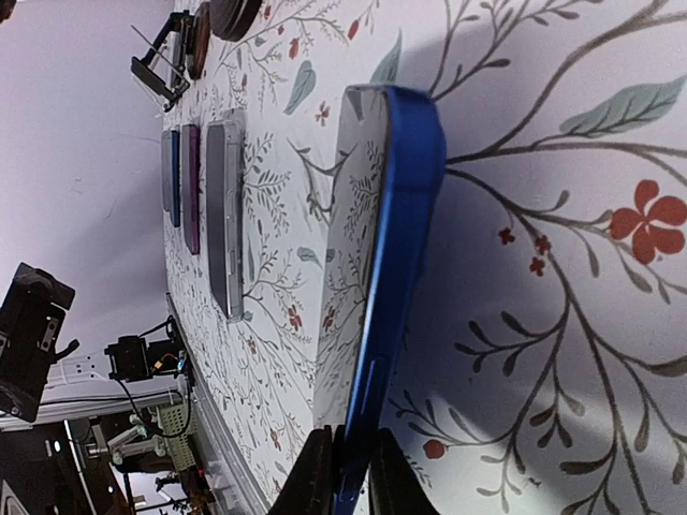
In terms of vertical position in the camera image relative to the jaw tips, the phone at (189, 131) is further up.
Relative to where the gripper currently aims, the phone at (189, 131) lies 16.4 centimetres to the left and 5.8 centimetres up.
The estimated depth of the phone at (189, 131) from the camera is 34.8 centimetres.
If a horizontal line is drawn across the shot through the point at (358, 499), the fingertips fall above it.
